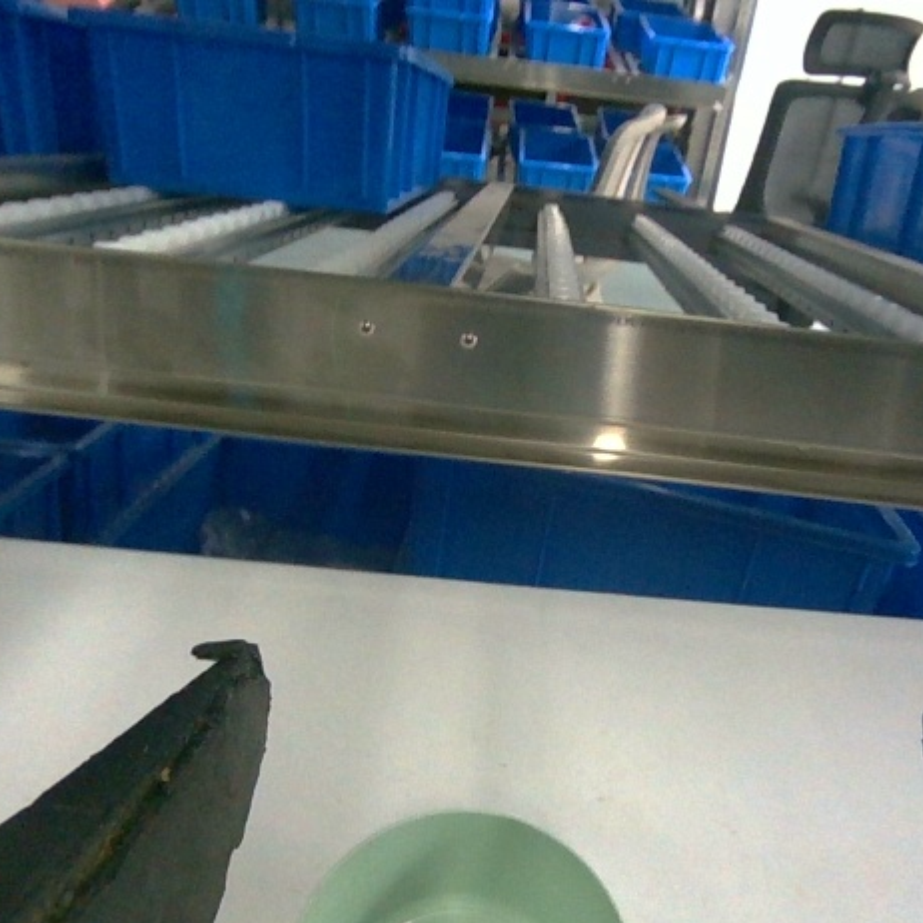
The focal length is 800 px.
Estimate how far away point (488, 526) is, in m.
0.763
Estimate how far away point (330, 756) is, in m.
0.390
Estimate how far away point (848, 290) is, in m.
0.823
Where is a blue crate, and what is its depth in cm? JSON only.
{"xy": [342, 134], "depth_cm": 85.6}
